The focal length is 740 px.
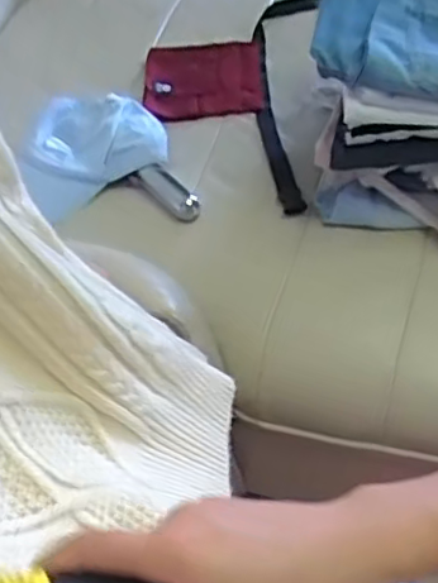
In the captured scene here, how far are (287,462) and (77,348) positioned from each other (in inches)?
20.68

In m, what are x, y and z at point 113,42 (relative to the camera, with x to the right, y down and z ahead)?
(-0.169, -0.399, 1.291)

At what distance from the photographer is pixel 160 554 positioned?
0.291 meters

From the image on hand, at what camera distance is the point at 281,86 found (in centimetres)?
113.5

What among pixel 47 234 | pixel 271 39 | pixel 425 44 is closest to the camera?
pixel 47 234

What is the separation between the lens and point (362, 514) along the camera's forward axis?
11.65 inches

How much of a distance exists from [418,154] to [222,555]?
66.1cm

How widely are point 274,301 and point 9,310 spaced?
0.506 m

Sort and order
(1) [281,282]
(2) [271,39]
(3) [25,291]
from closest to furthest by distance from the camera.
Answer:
(3) [25,291] → (1) [281,282] → (2) [271,39]

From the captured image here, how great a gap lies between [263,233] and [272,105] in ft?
0.858

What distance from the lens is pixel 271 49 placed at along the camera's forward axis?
117.7cm

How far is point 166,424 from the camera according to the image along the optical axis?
1.757 ft

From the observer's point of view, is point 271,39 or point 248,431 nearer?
point 248,431

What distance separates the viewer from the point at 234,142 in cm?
107.2

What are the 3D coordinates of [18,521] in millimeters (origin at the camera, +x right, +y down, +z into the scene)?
(-112, 129, 407)

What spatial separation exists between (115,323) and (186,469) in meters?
0.119

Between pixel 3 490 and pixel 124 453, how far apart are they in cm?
10.2

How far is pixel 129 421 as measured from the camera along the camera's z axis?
0.510 m

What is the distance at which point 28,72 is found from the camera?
53.39 inches

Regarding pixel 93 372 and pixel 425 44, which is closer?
pixel 93 372

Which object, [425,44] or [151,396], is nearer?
[151,396]

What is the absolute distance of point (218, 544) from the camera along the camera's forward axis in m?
0.290

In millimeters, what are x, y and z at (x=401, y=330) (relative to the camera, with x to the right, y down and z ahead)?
(216, 47, 860)
